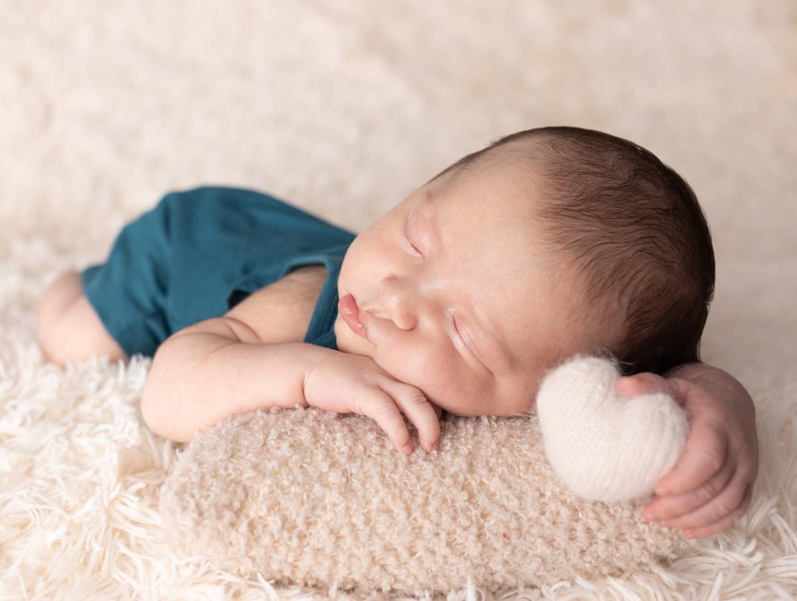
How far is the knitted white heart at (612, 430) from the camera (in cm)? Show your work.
Endpoints: (539, 428), (688, 428)
True size ~ 4.0 cm
Size in pixels = 688 - 539 = 149 px
Focal length ~ 1290 px
Depth = focal length * true size / size in pixels = 1290 * 4.0 / 149 = 34.6 cm
